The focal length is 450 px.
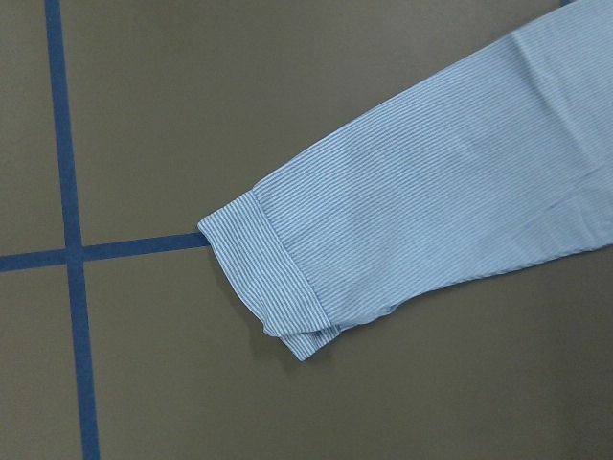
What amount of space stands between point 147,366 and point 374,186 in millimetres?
196

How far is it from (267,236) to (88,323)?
0.416 feet

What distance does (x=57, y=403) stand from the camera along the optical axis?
0.275 metres

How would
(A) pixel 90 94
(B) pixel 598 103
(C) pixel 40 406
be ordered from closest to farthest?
(C) pixel 40 406 < (A) pixel 90 94 < (B) pixel 598 103

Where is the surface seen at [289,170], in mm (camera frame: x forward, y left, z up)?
(313, 12, 44)

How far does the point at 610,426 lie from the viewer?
0.332 m

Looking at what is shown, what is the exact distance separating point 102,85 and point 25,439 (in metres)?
0.230

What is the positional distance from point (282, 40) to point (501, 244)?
0.221 meters

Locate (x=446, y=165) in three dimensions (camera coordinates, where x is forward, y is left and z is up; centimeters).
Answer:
(33.3, -10.4, 5.0)

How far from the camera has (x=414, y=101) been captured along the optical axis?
1.097 ft

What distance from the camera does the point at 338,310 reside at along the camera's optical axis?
11.88 inches

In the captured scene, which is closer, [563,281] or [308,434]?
[308,434]

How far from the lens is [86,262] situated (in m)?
0.287

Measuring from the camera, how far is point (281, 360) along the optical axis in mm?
300

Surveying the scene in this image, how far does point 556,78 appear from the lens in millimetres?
358

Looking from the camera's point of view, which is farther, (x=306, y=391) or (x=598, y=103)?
(x=598, y=103)

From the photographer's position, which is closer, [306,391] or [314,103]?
[306,391]

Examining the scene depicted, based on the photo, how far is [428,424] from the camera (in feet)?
1.018

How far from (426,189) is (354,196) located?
56 millimetres

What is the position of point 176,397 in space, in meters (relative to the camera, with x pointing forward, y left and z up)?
(0.286, 0.084, -0.106)

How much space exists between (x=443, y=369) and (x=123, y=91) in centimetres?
29.5

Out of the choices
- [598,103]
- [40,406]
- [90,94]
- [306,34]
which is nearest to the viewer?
[40,406]

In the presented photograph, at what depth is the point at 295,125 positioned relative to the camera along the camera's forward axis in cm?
32.0
